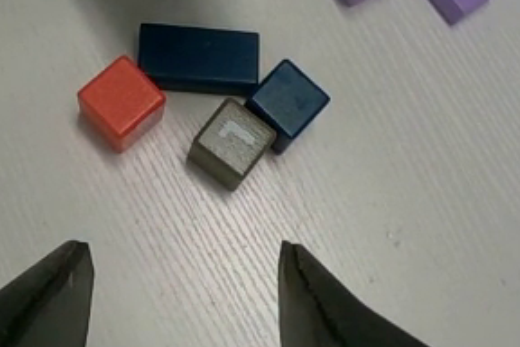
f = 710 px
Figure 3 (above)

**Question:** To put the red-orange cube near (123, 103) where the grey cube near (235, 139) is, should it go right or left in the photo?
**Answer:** Right

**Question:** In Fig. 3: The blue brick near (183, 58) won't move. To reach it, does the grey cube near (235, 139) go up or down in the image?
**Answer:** Up

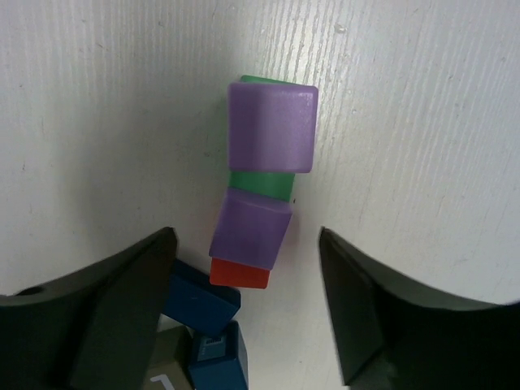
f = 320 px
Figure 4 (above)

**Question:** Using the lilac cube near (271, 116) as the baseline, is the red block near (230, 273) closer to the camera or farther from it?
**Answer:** Farther

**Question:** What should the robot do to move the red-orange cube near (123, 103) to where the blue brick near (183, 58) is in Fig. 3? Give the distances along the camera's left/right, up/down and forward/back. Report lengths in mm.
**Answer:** Right: 26 mm, up: 25 mm, forward: 24 mm

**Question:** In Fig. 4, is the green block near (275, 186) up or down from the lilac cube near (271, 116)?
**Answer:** Down

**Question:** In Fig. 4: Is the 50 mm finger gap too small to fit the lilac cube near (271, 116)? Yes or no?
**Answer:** No

